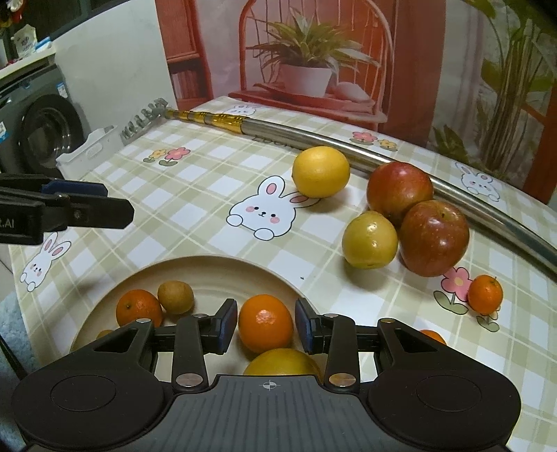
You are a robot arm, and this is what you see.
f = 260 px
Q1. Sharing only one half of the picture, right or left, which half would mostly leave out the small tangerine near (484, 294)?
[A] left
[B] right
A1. A

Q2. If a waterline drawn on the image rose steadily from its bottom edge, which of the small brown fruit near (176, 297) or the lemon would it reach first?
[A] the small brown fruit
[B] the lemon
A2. A

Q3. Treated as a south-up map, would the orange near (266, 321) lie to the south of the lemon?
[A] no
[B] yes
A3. A

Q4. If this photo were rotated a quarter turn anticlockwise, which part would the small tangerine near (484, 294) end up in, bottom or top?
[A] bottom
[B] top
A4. B

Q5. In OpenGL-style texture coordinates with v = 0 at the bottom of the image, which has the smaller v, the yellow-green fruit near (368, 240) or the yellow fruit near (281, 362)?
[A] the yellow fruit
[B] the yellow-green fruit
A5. A

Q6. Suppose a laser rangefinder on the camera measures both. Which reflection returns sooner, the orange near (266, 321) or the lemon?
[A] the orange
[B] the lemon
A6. A

